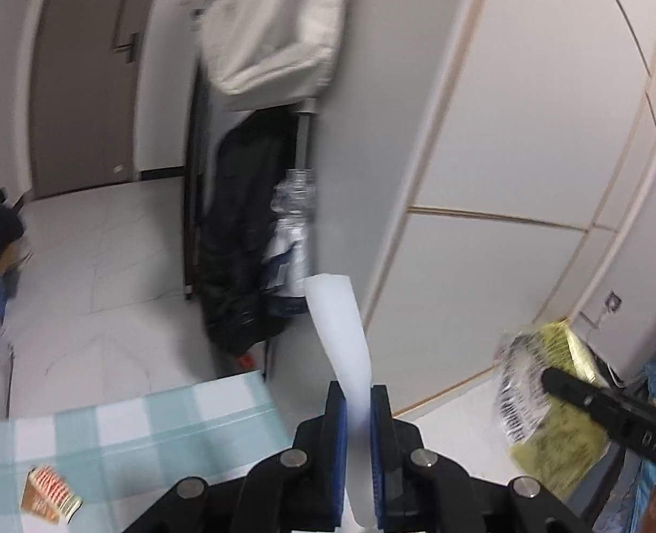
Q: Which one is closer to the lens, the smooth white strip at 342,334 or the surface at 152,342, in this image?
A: the smooth white strip at 342,334
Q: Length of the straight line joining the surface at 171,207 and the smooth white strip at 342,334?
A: approximately 188.7 centimetres
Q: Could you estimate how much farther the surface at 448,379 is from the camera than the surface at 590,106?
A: approximately 37.4 centimetres
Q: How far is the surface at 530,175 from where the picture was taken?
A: approximately 44.0 centimetres
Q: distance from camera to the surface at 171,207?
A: approximately 172.5 centimetres
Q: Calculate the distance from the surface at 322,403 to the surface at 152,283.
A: approximately 92.4 centimetres
